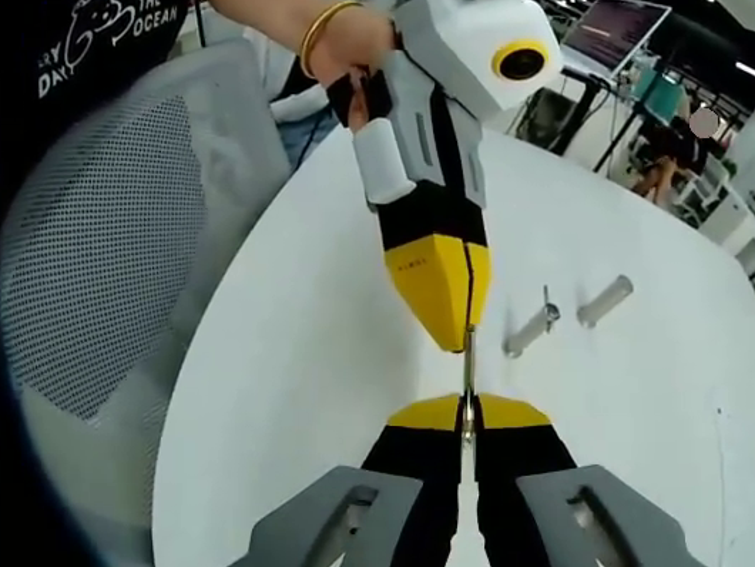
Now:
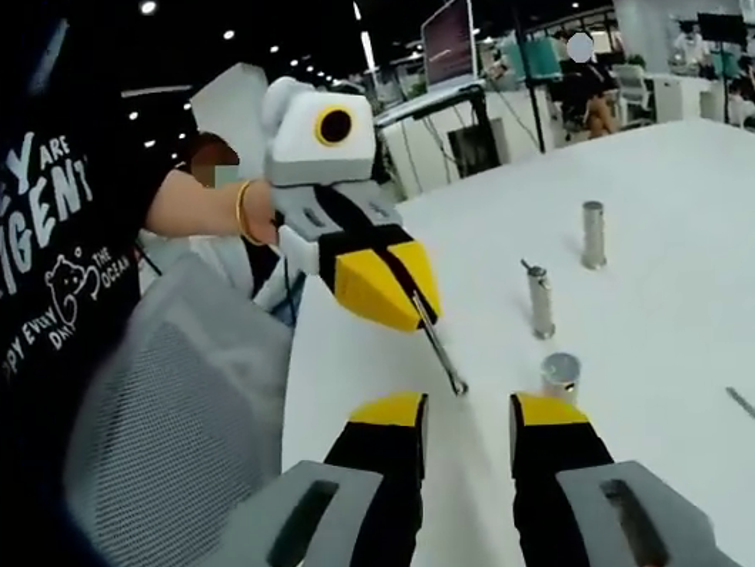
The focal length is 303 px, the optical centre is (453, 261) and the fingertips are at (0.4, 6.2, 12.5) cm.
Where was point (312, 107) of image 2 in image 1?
[526, 27]
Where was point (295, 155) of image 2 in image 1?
[457, 46]
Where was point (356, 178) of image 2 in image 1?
[473, 113]
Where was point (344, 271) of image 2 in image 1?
[428, 252]
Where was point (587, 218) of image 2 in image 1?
[612, 288]
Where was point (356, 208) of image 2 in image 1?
[458, 156]
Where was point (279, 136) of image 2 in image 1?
[463, 13]
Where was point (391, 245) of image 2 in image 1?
[471, 244]
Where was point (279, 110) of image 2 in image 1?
out of view
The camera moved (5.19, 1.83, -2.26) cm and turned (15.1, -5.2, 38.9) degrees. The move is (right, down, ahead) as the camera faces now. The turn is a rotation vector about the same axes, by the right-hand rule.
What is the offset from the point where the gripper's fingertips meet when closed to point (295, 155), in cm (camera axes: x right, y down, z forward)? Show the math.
Same point in image 1: (457, 46)
Lens distortion: large, but it mostly cancels out here
Without the rotation = (457, 46) rotated by (-15.1, 5.2, -38.9) degrees = (387, 175)
Parallax in x = 387 - 295 = 92 px
Pixels from centre = 387 - 453 = -66 px
Depth = (focal length * move right - pixels from centre * move ahead) / parallax = (303 * 5.19 - (-66) * (-2.26)) / 92 = (1572.57 - 149.16) / 92 = 1423.41 / 92 = 15.5 cm
Right of the camera: about -9.5 cm
Down from the camera: about -6.2 cm
From the fingertips = (right, down, depth) - fingertips = (-9.5, -6.2, 15.5) - (0.4, 6.2, 12.5) = (-9.9, -12.4, 3.0) cm
If I closed now, would that point be between the fingertips? no
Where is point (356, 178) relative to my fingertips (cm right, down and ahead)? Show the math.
Same point in image 1: (473, 113)
Lens distortion: small
Without the rotation = (473, 113) rotated by (-15.1, 5.2, -38.9) degrees = (432, 207)
Parallax in x = 432 - 356 = 76 px
Pixels from centre = 432 - 453 = -21 px
Depth = (focal length * move right - pixels from centre * move ahead) / parallax = (303 * 5.19 - (-21) * (-2.26)) / 76 = (1572.57 - 47.46) / 76 = 1525.11 / 76 = 20.1 cm
Right of the camera: about -6.8 cm
Down from the camera: about -5.8 cm
From the fingertips = (right, down, depth) - fingertips = (-6.8, -5.8, 20.1) - (0.4, 6.2, 12.5) = (-7.2, -12.0, 7.6) cm
If I closed now, would that point be between the fingertips? no
